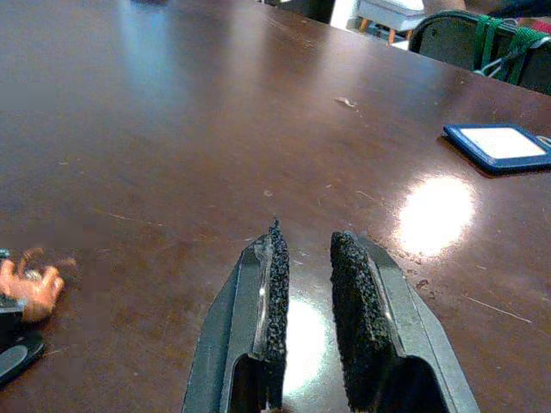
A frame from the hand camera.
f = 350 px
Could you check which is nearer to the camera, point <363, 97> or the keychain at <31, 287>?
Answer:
Going with the keychain at <31, 287>.
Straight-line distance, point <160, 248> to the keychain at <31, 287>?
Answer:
Around 5.2 centimeters.
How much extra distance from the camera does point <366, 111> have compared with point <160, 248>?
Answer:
Depth difference is 19.2 centimeters.
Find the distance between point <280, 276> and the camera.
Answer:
The depth is 8.3 centimeters.
